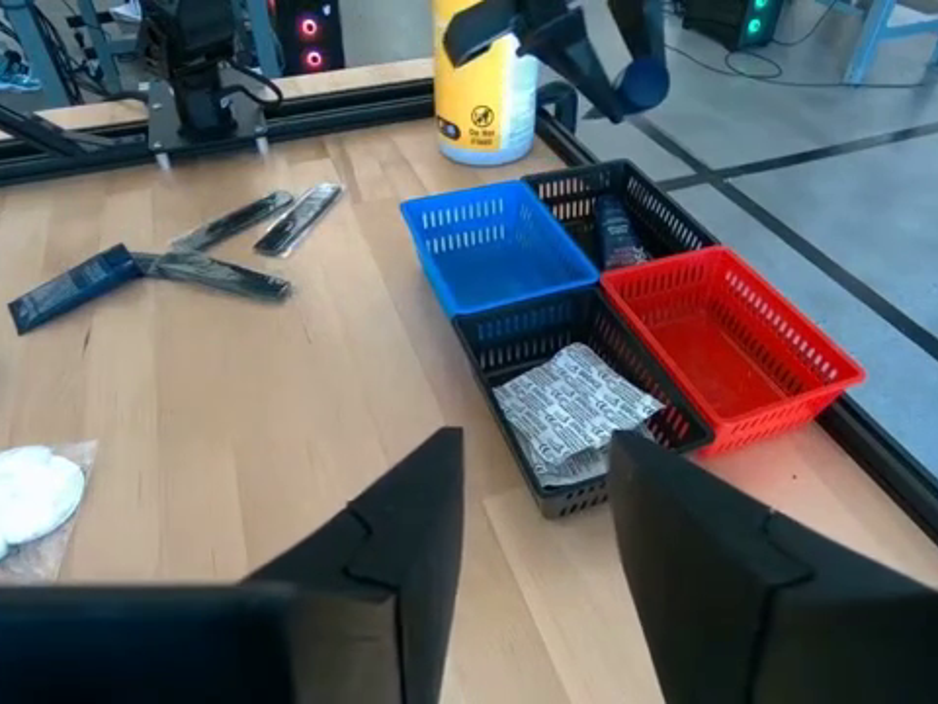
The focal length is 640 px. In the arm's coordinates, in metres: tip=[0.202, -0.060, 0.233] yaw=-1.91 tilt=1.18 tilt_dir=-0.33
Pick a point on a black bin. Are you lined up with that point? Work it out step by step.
Black bin: pixel (514, 335)
Spot straight below the gripper: below the picture
Error right in the picture: about 0.010 m
Error up in the picture: about 0.277 m
Picture right, in the arm's axes = (cos(yaw), sin(yaw)) = (cos(-1.91), sin(-1.91)) = (-0.333, -0.943)
Picture up, in the arm's axes = (-sin(yaw), cos(yaw)) = (0.943, -0.333)
Move = error right * picture right + error up * picture up = 0.010 * (-0.333, -0.943) + 0.277 * (0.943, -0.333) = (0.258, -0.102) m
Goal = tip + move = (0.202, -0.060) + (0.258, -0.102) = (0.460, -0.162) m
Distance to move = sqrt(0.258^2 + (-0.102)^2) = 0.277 m
Lined up (within 0.02 m)? 0.277 >= 0.02, so no
